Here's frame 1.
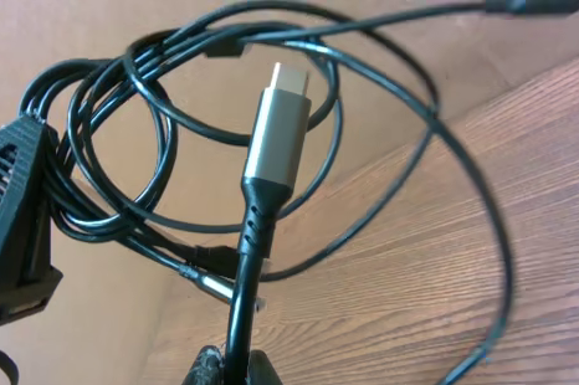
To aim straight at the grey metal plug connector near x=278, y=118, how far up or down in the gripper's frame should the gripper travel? 54 millimeters up.
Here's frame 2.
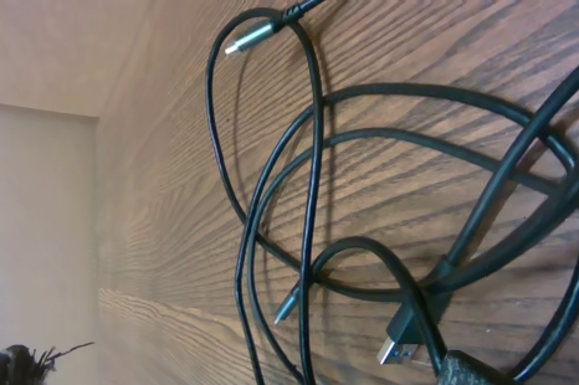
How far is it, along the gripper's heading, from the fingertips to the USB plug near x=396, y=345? 51 millimeters.
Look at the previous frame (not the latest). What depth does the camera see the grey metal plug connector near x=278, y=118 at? 96 millimeters.
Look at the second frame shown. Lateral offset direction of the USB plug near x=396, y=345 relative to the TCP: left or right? Right.
